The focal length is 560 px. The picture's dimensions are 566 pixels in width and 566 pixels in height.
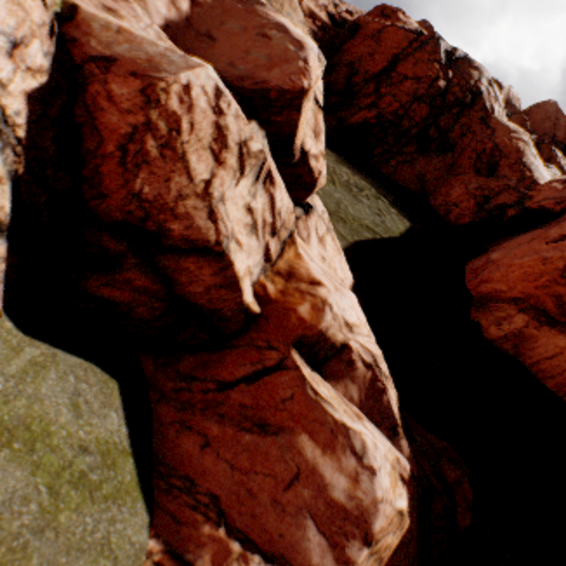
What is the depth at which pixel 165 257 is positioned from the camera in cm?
1127

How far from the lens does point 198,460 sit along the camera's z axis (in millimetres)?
11135

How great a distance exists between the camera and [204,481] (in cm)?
1089

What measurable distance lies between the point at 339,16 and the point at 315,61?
31.3 m

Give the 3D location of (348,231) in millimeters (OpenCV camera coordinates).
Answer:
(2888, -2249, 23365)

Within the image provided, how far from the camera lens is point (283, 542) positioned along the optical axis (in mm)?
10666

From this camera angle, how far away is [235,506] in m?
10.8

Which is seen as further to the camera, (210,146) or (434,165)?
(434,165)

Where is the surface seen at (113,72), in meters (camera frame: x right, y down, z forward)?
(-2.97, -3.86, 10.28)

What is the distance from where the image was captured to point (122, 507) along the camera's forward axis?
1009cm

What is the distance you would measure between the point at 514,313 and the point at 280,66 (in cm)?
1365

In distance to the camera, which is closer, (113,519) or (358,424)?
(113,519)

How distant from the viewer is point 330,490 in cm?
1131

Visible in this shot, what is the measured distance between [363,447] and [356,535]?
64.8 inches

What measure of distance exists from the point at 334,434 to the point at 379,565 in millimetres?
2507

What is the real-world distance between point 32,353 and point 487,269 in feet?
62.1

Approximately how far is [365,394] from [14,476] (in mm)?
7242

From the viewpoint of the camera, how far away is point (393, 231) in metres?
25.6

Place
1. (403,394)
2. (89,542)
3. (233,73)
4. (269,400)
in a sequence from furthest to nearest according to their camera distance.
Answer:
(403,394), (233,73), (269,400), (89,542)

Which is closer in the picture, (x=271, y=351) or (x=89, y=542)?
(x=89, y=542)

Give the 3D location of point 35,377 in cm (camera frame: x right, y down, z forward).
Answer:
(-379, 140, 997)

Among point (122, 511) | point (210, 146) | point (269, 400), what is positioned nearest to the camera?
point (122, 511)

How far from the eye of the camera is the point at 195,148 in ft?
36.0
